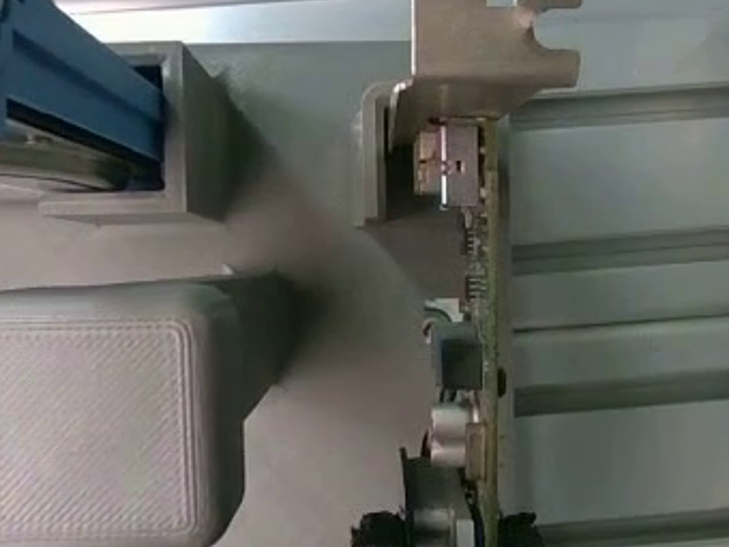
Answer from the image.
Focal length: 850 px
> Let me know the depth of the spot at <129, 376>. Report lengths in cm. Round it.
approx. 9cm
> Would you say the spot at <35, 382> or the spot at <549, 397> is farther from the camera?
the spot at <549, 397>
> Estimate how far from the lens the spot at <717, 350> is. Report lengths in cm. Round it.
approx. 23cm
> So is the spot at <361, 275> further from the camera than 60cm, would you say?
nope
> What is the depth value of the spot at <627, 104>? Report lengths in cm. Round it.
approx. 23cm
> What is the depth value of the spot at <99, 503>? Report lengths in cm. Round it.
approx. 9cm
